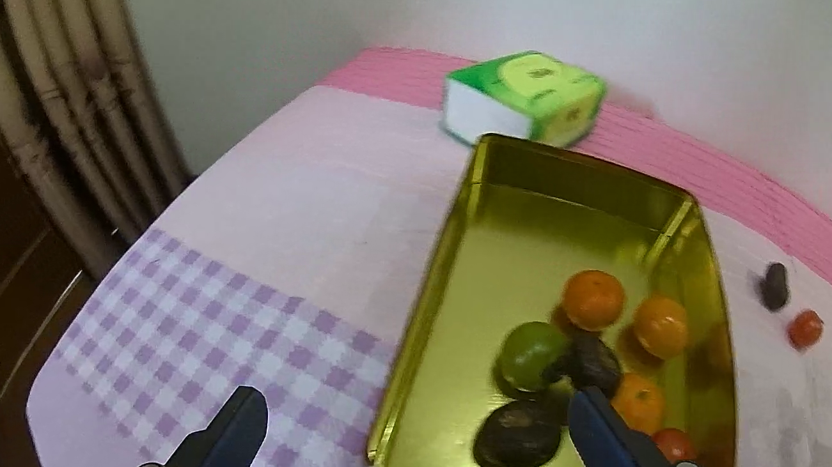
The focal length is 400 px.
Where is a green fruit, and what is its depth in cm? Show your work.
Pixel: (531, 364)
Edge pixels: (513, 386), (548, 323)
Size in pixels = √((548 - 513)² + (386 - 323)²) = 72 px
True size ≈ 3.7 cm
Depth = focal length · true size / size in pixels = 400 · 3.7 / 72 = 20.6 cm
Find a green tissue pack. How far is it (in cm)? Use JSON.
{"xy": [523, 99], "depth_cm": 27.7}
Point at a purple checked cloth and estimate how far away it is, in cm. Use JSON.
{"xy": [229, 319], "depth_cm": 23.1}
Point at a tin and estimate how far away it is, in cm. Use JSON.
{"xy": [549, 243], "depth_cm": 26.9}
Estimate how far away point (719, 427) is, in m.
0.15
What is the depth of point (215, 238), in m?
0.27
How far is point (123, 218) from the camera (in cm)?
82.3
